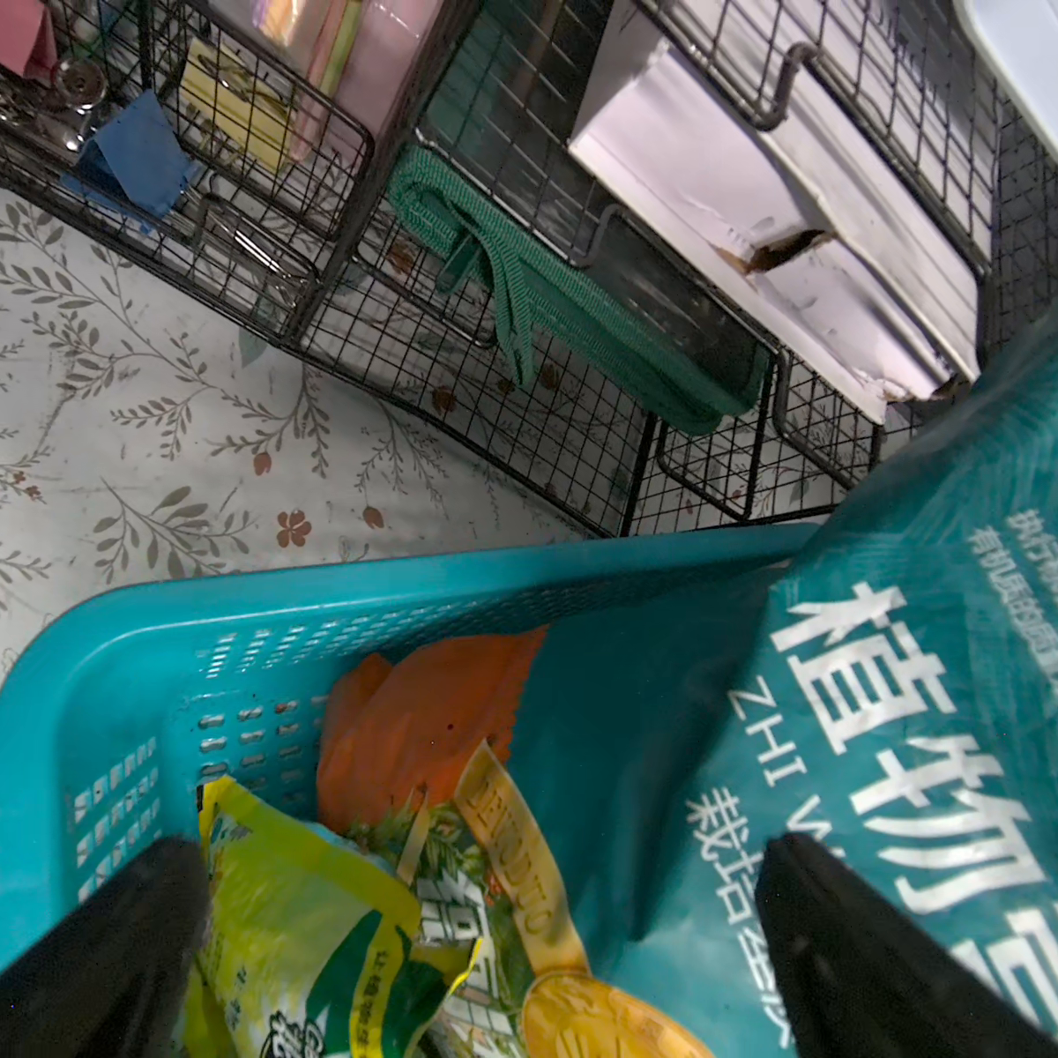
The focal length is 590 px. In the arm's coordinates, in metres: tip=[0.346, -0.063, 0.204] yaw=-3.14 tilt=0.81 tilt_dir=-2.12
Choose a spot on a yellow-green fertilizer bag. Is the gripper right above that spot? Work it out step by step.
Yellow-green fertilizer bag: at (324, 982)
Going straight down, the gripper lands at: (265, 731)
Gap right in the image ~ 0.001 m
Gap up in the image ~ -0.051 m
Image right, in the arm's axes = (cos(yaw), sin(yaw)) = (cos(-3.14), sin(-3.14)) = (-1.000, -0.002)
Image up, in the arm's axes = (-sin(yaw), cos(yaw)) = (0.002, -1.000)
Move = gap right * image right + gap up * image up = 0.001 * (-1.000, -0.002) + (-0.051) * (0.002, -1.000) = (-0.001, 0.051) m
Target = tip + move = (0.346, -0.063) + (-0.001, 0.051) = (0.345, -0.012) m
Distance to move = sqrt((-0.001)**2 + 0.051**2) = 0.051 m
Lined up (within 0.02 m)? 0.051 >= 0.02, so no
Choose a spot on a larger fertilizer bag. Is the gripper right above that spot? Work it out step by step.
Larger fertilizer bag: at (994, 696)
Going straight down, the gripper lands at: (265, 731)
Gap right in the image ~ 0.096 m
Gap up in the image ~ 0.023 m
Image right, in the arm's axes = (cos(yaw), sin(yaw)) = (cos(-3.14), sin(-3.14)) = (-1.000, -0.002)
Image up, in the arm's axes = (-sin(yaw), cos(yaw)) = (0.002, -1.000)
Move = gap right * image right + gap up * image up = 0.096 * (-1.000, -0.002) + 0.023 * (0.002, -1.000) = (-0.096, -0.023) m
Target = tip + move = (0.346, -0.063) + (-0.096, -0.023) = (0.250, -0.086) m
Distance to move = sqrt((-0.096)**2 + (-0.023)**2) = 0.099 m
Lined up (within 0.02 m)? 0.099 >= 0.02, so no
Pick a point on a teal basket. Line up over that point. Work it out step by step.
Teal basket: at (100, 747)
Going straight down, the gripper lands at: (265, 731)
Gap right in the image ~ -0.058 m
Gap up in the image ~ 0.006 m (measured parallel to the ground, though from here the point appears below the landing spot)
Image right, in the arm's axes = (cos(yaw), sin(yaw)) = (cos(-3.14), sin(-3.14)) = (-1.000, -0.002)
Image up, in the arm's axes = (-sin(yaw), cos(yaw)) = (0.002, -1.000)
Move = gap right * image right + gap up * image up = -0.058 * (-1.000, -0.002) + 0.006 * (0.002, -1.000) = (0.058, -0.006) m
Target = tip + move = (0.346, -0.063) + (0.058, -0.006) = (0.404, -0.069) m
Distance to move = sqrt(0.058**2 + (-0.006)**2) = 0.058 m
Lined up to begin with (within 0.02 m)? 0.058 >= 0.02, so no
